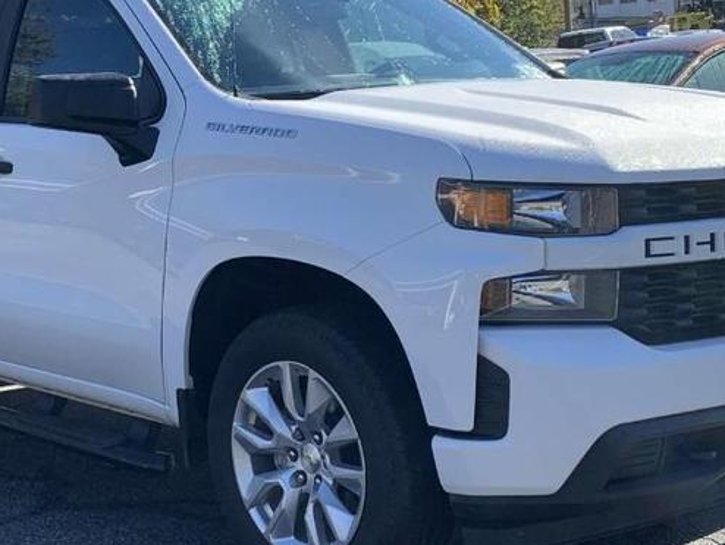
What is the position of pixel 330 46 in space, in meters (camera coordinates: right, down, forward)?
(-0.11, -0.82, 5.12)

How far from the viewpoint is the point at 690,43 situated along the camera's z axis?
1122cm

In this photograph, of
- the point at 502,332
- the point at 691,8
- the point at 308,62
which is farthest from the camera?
the point at 691,8

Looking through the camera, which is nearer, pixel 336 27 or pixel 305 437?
pixel 305 437

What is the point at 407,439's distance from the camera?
3.98 meters

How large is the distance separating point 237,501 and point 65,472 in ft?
5.51

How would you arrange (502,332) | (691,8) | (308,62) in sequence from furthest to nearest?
(691,8) > (308,62) > (502,332)

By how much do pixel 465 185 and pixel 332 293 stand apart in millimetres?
677

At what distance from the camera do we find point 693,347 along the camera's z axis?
3872 mm

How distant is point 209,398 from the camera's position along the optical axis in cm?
469

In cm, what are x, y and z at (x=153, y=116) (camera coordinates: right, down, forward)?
(-70, -52, 469)

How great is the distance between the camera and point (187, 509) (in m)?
5.37

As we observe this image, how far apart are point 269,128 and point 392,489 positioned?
1.16m

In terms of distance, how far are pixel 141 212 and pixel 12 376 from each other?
1.16 metres

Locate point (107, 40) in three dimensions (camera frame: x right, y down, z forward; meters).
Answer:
(-0.92, -0.84, 5.07)

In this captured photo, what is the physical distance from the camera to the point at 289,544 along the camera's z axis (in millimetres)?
4340

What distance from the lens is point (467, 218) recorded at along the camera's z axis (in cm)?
384

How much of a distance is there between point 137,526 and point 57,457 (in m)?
1.09

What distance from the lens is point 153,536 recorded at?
5.04m

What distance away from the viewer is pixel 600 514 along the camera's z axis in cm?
388

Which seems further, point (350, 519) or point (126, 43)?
point (126, 43)

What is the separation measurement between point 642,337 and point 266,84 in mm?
1623
